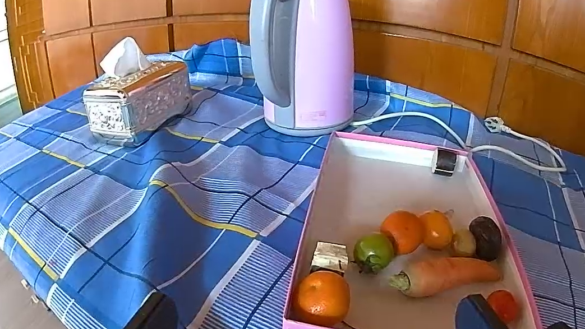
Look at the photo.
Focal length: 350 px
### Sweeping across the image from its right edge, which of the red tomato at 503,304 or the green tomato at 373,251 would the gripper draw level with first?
the red tomato

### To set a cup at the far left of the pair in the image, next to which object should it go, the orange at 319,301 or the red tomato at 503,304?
the orange

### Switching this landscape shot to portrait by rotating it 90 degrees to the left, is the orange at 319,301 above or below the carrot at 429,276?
below

